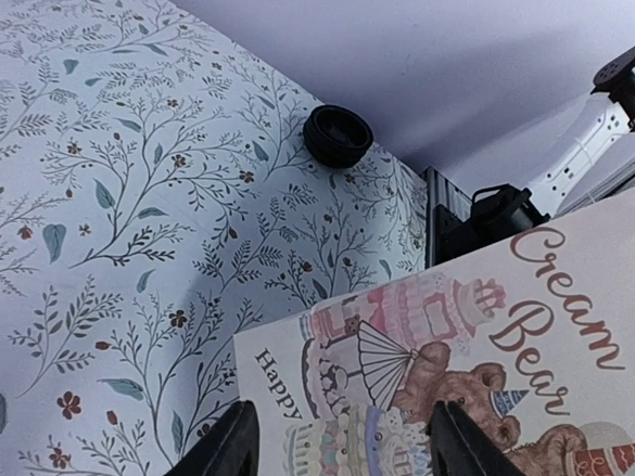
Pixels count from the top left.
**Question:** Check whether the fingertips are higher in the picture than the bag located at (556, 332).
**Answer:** No

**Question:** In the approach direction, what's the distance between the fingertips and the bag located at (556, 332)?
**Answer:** 3.4 centimetres

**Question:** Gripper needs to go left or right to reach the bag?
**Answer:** Right

